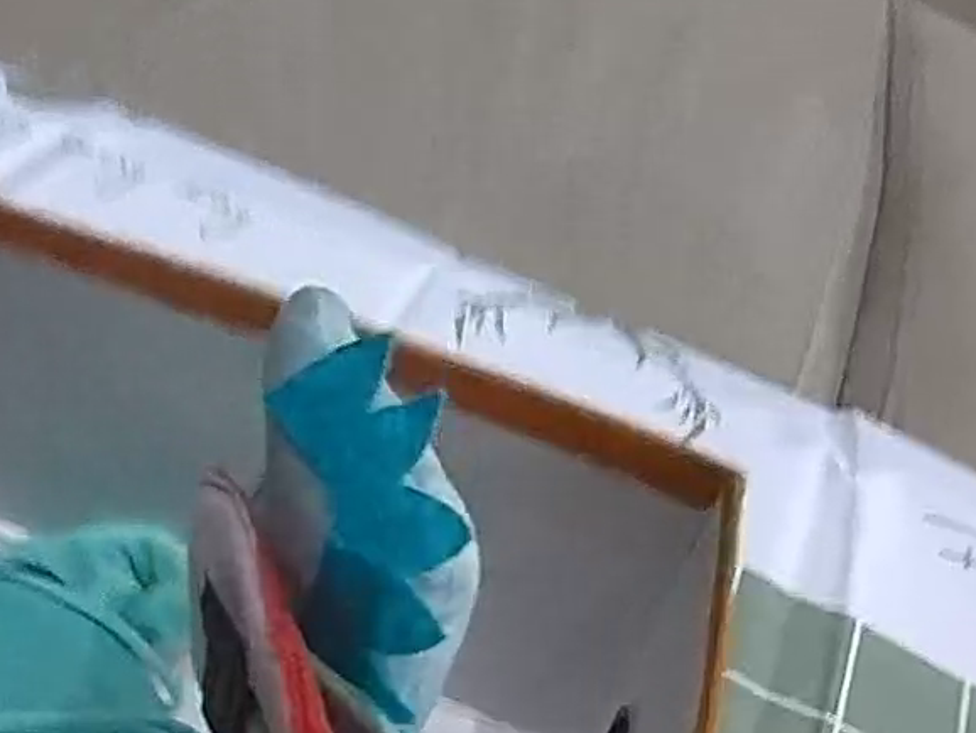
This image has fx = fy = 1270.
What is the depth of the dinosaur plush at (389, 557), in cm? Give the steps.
Real span ≈ 2.5 cm
Edge pixels: (288, 583), (476, 536)
Span in pixels = √((476 − 288)² + (583 − 536)²) = 194 px
Distance = focal length × real span / span in pixels = 1270 × 2.5 / 194 = 16.4 cm
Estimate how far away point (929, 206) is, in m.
0.61
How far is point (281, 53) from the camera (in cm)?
58.8
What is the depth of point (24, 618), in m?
0.29
